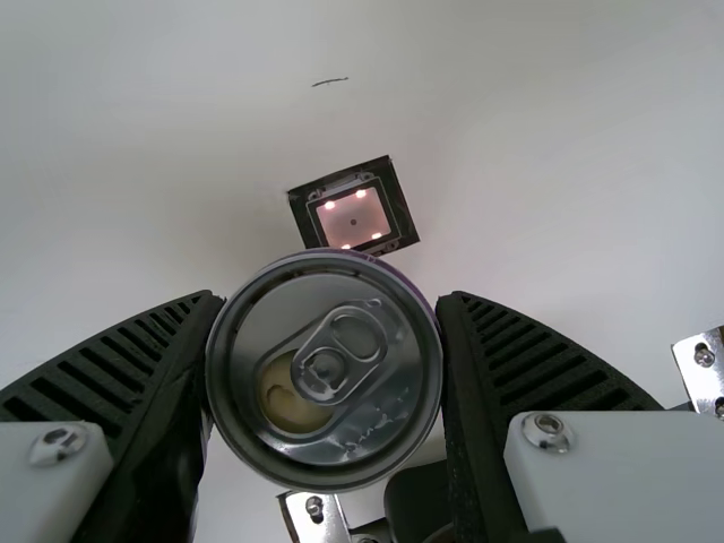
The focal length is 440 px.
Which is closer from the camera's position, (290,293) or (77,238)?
(290,293)

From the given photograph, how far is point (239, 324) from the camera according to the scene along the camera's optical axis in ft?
0.347

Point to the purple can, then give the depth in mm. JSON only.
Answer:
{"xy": [326, 369], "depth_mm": 102}

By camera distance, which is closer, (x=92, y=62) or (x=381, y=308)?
(x=381, y=308)

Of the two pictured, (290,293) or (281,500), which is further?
(281,500)

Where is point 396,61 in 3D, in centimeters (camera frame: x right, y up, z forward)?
(2.2, 13.0, 28.1)

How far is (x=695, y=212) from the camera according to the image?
28.4 centimetres

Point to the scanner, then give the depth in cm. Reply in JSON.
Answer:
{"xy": [352, 215], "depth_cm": 28.6}

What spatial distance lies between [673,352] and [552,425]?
28.3 cm

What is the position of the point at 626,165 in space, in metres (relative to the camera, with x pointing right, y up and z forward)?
(0.171, 0.064, 0.283)

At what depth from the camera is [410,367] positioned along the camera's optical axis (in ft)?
0.343

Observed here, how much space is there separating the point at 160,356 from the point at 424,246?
8.30 inches

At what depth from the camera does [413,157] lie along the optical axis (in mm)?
284

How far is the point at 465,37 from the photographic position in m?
0.280

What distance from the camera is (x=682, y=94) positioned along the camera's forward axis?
0.280 meters

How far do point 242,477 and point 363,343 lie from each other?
0.241 metres

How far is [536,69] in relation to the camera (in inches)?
11.04

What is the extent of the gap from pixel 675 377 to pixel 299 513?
0.266 metres

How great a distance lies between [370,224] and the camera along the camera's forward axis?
0.286 metres
